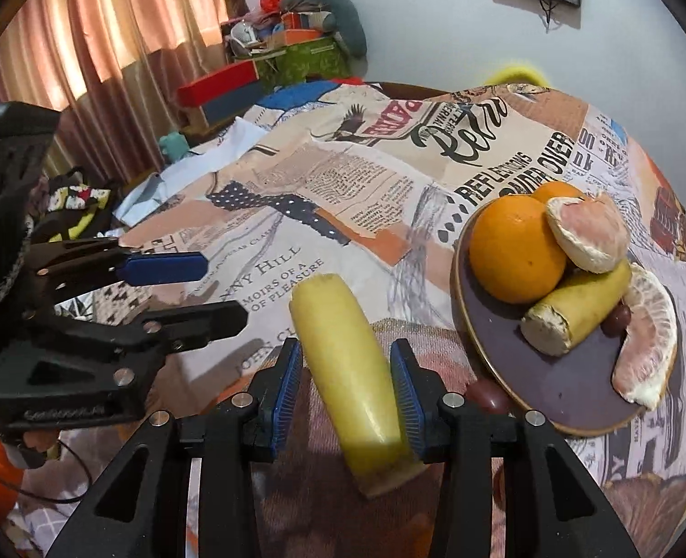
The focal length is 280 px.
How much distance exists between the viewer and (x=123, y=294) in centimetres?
19.7

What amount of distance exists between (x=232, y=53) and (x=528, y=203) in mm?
1932

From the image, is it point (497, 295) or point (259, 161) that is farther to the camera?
point (259, 161)

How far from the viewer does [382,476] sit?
90 mm

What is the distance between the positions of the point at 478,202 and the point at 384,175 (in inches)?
3.32

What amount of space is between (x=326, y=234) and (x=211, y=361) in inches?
4.54

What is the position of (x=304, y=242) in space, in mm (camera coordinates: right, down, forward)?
(-27, -26, 194)

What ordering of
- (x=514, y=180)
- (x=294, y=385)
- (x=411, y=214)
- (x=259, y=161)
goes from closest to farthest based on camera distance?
(x=294, y=385), (x=411, y=214), (x=514, y=180), (x=259, y=161)

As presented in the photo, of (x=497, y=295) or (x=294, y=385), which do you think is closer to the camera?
(x=294, y=385)

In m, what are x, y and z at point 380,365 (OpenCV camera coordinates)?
(0.016, 0.037, 0.117)

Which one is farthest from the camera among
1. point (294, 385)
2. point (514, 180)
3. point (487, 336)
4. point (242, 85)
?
point (242, 85)

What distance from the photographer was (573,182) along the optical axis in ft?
0.86

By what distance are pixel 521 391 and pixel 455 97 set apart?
593 mm

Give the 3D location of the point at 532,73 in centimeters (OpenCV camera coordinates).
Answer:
(85.6, -92.7, 79.0)

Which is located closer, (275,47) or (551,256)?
(551,256)

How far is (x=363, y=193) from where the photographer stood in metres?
0.23

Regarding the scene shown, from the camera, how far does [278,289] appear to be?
0.17 m

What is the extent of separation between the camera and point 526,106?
1.162 feet

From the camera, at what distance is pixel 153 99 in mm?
1077

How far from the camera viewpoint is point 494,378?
0.12 meters

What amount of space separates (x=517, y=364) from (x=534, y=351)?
0.73 inches

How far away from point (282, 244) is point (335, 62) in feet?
5.17

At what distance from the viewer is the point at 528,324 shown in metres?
0.13
